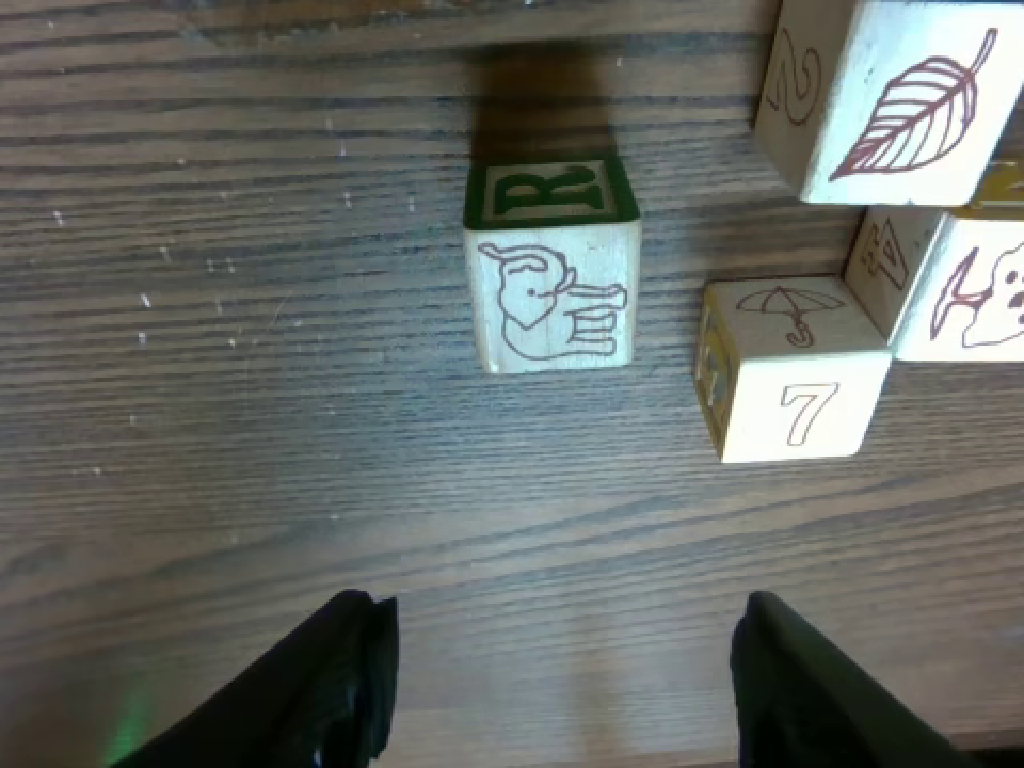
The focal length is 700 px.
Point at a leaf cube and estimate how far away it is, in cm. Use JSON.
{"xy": [905, 97], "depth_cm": 10.1}
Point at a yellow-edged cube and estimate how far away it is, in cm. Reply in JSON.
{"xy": [1001, 269], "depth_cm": 12.2}
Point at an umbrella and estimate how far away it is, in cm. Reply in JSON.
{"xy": [792, 304], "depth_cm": 14.7}
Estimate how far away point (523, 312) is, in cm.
12.2
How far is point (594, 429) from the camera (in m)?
0.183
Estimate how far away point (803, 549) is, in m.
0.221
